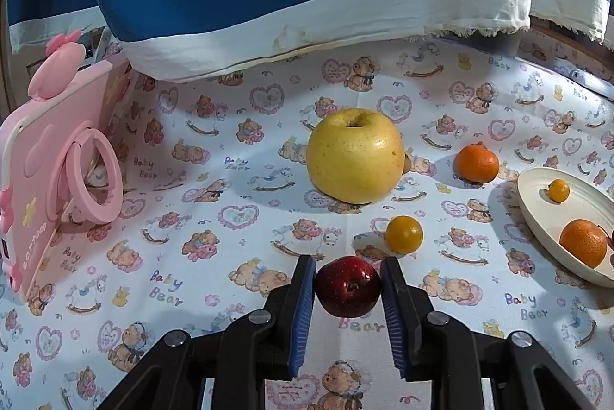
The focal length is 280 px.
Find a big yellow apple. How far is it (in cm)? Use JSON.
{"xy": [356, 161], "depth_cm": 21.3}
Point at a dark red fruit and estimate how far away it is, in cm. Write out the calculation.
Location: (349, 285)
Edge pixels: (320, 302), (377, 272)
Size in pixels = sqrt((377 - 320)^2 + (302 - 272)^2) = 64 px
Real size ≈ 2.7 cm
Depth = focal length * real size / size in pixels = 280 * 2.7 / 64 = 11.8 cm
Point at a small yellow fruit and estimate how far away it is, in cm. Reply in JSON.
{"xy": [404, 234], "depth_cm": 19.9}
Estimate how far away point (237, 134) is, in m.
0.290
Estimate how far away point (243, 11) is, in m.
0.187
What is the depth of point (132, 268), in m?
0.171
